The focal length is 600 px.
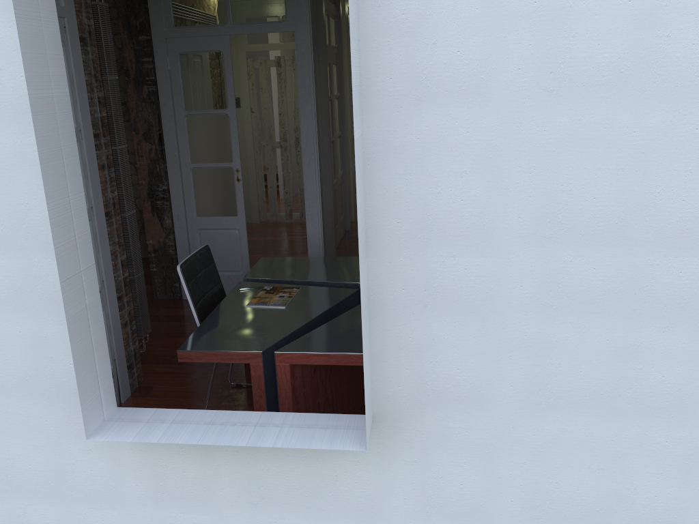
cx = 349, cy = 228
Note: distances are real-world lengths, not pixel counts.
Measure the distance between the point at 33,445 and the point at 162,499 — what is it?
0.54 metres

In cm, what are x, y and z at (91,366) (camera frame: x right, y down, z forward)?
(-88, 47, 206)

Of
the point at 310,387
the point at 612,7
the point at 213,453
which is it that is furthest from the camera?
the point at 310,387

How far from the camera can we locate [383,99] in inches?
72.1

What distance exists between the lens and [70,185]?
1954 millimetres

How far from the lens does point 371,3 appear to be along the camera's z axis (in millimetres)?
1766

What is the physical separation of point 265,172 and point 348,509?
8.77m

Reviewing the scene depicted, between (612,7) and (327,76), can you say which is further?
(327,76)

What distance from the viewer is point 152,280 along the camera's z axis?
530 centimetres

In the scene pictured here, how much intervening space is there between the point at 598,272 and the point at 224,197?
3.66m

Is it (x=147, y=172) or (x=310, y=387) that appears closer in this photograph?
(x=310, y=387)

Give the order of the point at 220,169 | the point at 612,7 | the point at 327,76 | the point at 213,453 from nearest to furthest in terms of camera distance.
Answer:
the point at 612,7
the point at 213,453
the point at 220,169
the point at 327,76

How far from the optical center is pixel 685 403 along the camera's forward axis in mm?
1947

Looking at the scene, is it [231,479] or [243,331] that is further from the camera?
[243,331]

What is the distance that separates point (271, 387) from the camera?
277 centimetres

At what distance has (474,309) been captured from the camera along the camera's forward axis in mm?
1959

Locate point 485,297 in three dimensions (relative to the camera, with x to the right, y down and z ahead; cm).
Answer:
(44, 22, 194)

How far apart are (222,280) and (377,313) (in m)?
3.41

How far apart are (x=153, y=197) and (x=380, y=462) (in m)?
3.62

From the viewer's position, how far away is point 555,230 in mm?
1862

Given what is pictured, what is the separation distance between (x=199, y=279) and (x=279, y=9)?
2.35 meters

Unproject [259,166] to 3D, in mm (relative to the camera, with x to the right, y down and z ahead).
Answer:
(-1168, -799, 7862)

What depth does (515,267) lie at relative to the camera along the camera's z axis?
75.0 inches
